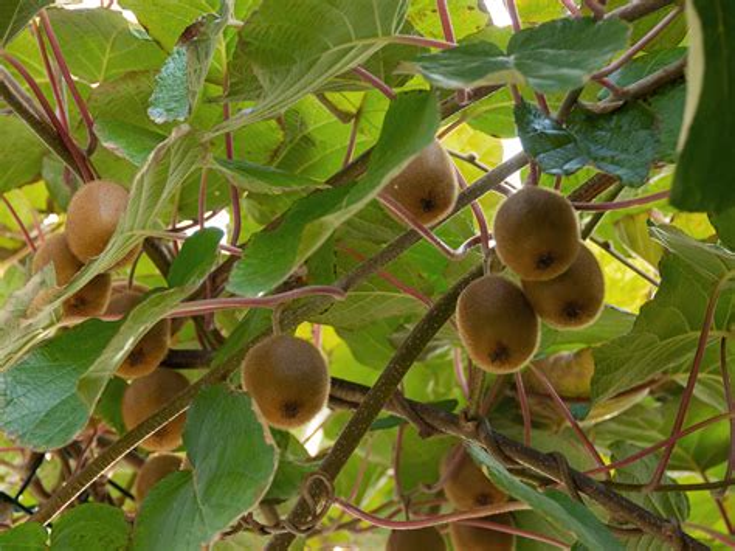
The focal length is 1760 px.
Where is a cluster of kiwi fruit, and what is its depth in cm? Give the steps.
Position in the image: (540, 281)
Opposite edges: (489, 371), (568, 200)
Span in pixels = √((568 - 489)² + (371 - 200)²) = 188 px
Physical span ≈ 10.6 cm
Distance = focal length · physical span / span in pixels = 1760 · 10.6 / 188 = 99.2 cm
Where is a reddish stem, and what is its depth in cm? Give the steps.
Position in the image: (253, 301)
Opposite edges: (168, 315), (343, 291)
Span in pixels = √((343 - 168)² + (315 - 291)²) = 177 px
Physical span ≈ 10.4 cm
Distance = focal length · physical span / span in pixels = 1760 · 10.4 / 177 = 103.4 cm
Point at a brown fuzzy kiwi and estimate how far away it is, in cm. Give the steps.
Position in the image: (496, 325)
Opposite edges: (479, 278), (512, 371)
Span in pixels = √((512 - 479)² + (371 - 278)²) = 99 px
Physical span ≈ 5.6 cm
Distance = focal length · physical span / span in pixels = 1760 · 5.6 / 99 = 99.6 cm
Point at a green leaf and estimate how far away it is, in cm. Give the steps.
Position in the image: (335, 200)
Opposite edges: (234, 292), (436, 104)
Span in pixels = √((436 - 234)² + (292 - 104)²) = 276 px
Physical span ≈ 14.0 cm
Distance = focal length · physical span / span in pixels = 1760 · 14.0 / 276 = 89.3 cm
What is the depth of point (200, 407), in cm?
104.5
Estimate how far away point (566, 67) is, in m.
0.839
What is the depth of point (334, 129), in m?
1.302
